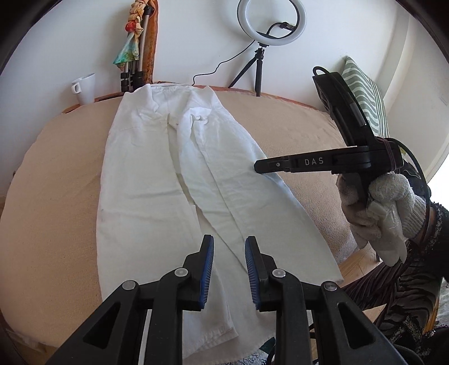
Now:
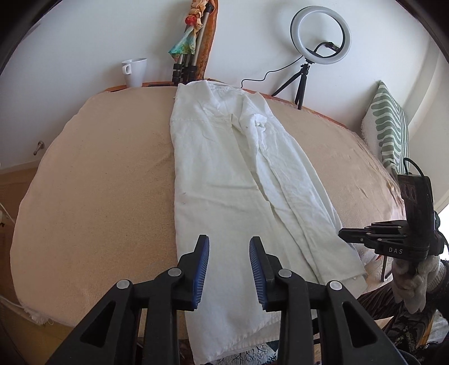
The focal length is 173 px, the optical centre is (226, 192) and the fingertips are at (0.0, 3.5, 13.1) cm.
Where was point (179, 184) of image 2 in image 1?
[100, 200]
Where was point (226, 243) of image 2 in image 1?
[138, 259]
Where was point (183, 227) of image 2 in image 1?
[101, 247]
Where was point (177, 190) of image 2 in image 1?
[99, 207]
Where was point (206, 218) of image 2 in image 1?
[120, 234]
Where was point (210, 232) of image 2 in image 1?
[123, 250]
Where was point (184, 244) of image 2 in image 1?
[102, 265]
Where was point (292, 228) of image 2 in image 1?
[226, 234]
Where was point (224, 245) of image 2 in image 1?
[136, 262]
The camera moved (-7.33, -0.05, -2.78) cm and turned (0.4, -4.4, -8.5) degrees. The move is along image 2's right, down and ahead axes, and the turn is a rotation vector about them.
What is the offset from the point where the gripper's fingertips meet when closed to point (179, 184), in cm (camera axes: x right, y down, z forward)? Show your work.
In image 1: (100, 200)
Lens distortion: too large to triangulate
Estimated depth: about 19.1 cm
Right of the camera: about -5.4 cm
Down from the camera: about -1.0 cm
Offset = (right, down, depth) - fingertips = (-5.4, -1.0, 19.1) - (0.0, 3.5, 13.1) = (-5.4, -4.5, 6.0) cm
If I closed now, would that point be between the fingertips? no
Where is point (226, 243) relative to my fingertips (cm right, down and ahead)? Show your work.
In image 1: (138, 259)
Lens distortion: too large to triangulate
Estimated depth: about 16.1 cm
Right of the camera = (x - centre x) * depth / focal length = (226 - 226) * 16.1 / 173 = 0.0 cm
Down from the camera = (y - centre y) * depth / focal length = (243 - 192) * 16.1 / 173 = 4.7 cm
Offset = (right, down, depth) - fingertips = (0.0, 4.7, 16.1) - (0.0, 3.5, 13.1) = (0.0, 1.2, 3.0) cm
If I closed now, would that point be between the fingertips? no
